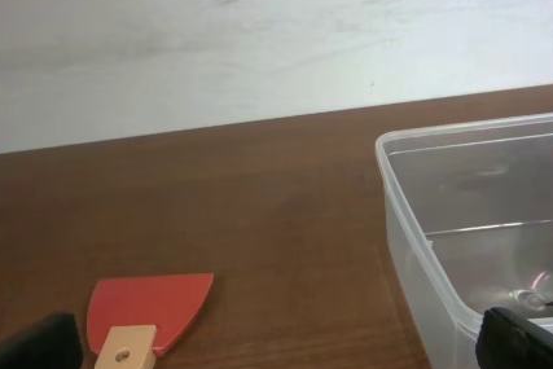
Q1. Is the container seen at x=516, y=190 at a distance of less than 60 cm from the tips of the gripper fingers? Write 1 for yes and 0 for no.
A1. 1

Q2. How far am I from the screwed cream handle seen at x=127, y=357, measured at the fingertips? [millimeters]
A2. It's 225 mm.

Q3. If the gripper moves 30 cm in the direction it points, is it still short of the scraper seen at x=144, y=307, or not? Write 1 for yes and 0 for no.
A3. 0

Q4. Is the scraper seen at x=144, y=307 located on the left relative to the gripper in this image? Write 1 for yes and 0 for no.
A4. 1

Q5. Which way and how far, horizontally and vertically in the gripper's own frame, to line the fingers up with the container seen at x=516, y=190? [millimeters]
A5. To line the gripper up with the container seen at x=516, y=190 in its own frame, it should move 193 mm right and 85 mm down.

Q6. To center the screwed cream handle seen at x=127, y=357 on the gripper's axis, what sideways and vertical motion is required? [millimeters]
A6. It's 103 mm left and 154 mm down in the gripper's frame.

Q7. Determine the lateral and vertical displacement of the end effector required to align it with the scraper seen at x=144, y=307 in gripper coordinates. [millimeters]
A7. In the gripper's frame, pointing the fingers straight at the scraper seen at x=144, y=307 calls for a shift of 103 mm left and 148 mm down.

